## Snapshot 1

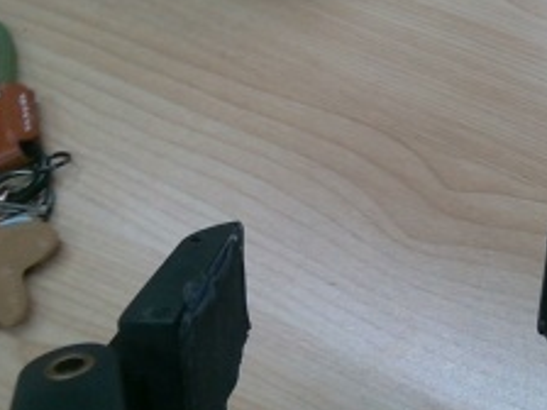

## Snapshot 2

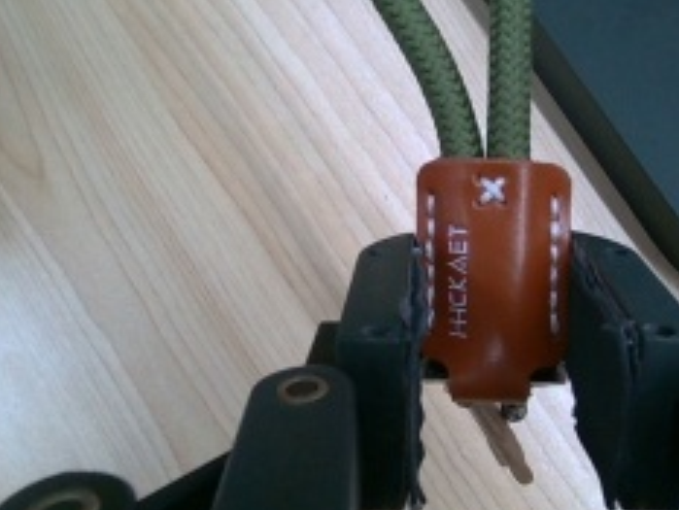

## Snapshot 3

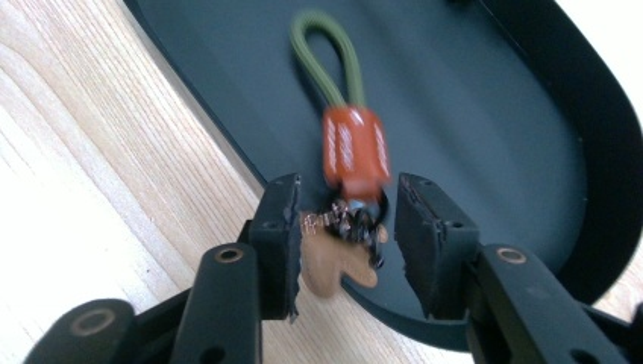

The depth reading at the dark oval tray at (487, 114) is 17.1 centimetres.
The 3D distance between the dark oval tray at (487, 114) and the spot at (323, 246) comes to 11.2 centimetres.
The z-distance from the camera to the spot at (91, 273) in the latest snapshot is 15.4 centimetres.
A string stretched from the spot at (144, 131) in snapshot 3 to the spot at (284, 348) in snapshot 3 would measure 12.5 centimetres.
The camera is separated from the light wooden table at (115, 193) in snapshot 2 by 25.7 centimetres.
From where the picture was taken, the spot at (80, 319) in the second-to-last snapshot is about 25.2 centimetres away.
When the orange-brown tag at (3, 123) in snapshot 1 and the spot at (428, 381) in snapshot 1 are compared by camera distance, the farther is the orange-brown tag at (3, 123) in snapshot 1.
